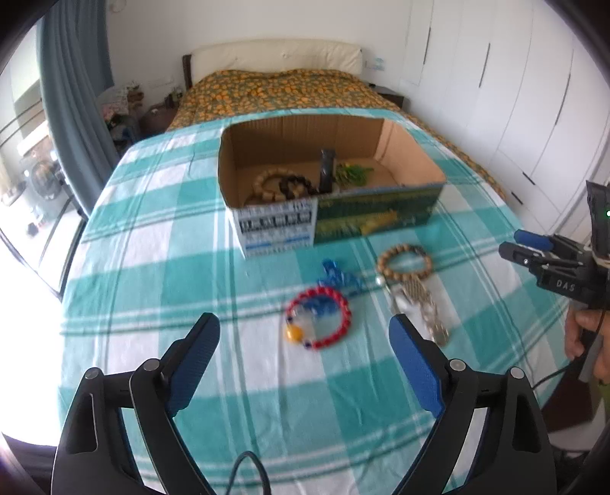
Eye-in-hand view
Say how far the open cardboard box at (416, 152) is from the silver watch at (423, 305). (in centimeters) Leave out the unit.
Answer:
23.9
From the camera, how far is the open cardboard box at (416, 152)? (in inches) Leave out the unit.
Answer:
12.7
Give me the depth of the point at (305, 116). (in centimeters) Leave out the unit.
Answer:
34.1
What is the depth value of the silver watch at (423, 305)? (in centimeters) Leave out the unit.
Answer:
24.5
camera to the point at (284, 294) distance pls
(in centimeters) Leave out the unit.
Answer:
25.4
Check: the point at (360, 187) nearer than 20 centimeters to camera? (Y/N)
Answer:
N
